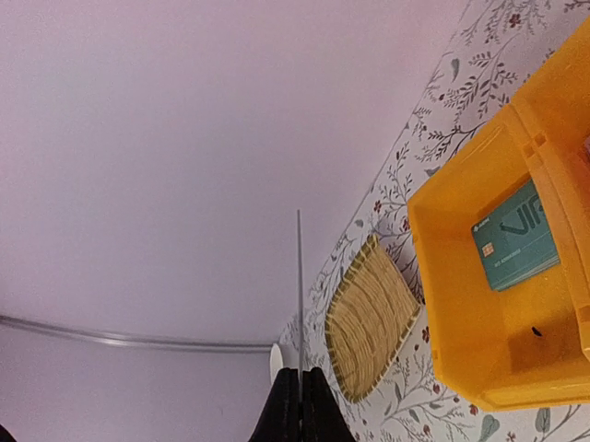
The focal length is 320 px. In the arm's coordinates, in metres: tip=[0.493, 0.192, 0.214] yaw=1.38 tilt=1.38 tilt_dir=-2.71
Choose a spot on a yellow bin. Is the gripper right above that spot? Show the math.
Yellow bin: at (490, 358)
Spot straight below the gripper: (576, 330)
Gap right in the picture: about -0.061 m
Gap up in the picture: about -0.004 m
Picture right, in the arm's axes = (cos(yaw), sin(yaw)) = (cos(1.38), sin(1.38)) = (0.190, 0.982)
Picture up, in the arm's axes = (-sin(yaw), cos(yaw)) = (-0.982, 0.190)
Move = gap right * picture right + gap up * picture up = -0.061 * (0.190, 0.982) + (-0.004) * (-0.982, 0.190) = (-0.008, -0.061) m
Goal = tip + move = (0.493, 0.192) + (-0.008, -0.061) = (0.485, 0.131) m
Distance to move = sqrt((-0.008)^2 + (-0.061)^2) = 0.062 m
Lined up (within 0.02 m)? 0.062 >= 0.02, so no
